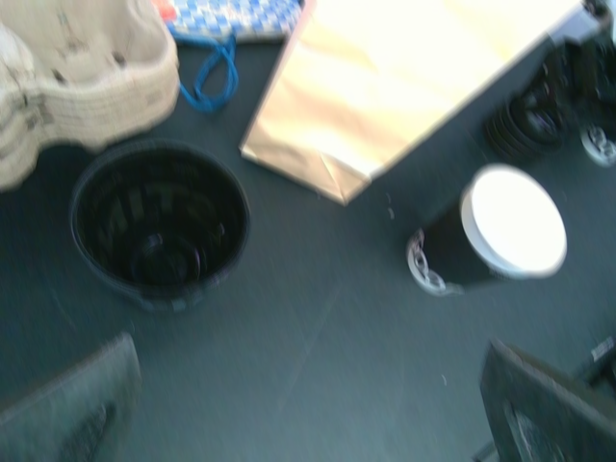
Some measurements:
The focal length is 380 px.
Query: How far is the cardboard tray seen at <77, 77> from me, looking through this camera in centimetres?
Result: 27.7
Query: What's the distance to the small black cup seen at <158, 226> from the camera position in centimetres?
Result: 27.6
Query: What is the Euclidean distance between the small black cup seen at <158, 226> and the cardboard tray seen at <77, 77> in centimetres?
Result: 12.7
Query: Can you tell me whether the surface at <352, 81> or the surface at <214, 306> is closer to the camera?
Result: surface at <352, 81>
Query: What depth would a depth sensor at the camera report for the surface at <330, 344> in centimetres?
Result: 31.0
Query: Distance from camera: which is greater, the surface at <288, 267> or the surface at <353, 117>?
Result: surface at <288, 267>
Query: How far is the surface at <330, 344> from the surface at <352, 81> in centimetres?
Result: 20.1
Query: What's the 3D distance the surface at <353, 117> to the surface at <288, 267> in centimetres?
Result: 13.4
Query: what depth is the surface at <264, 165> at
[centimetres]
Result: 35.7
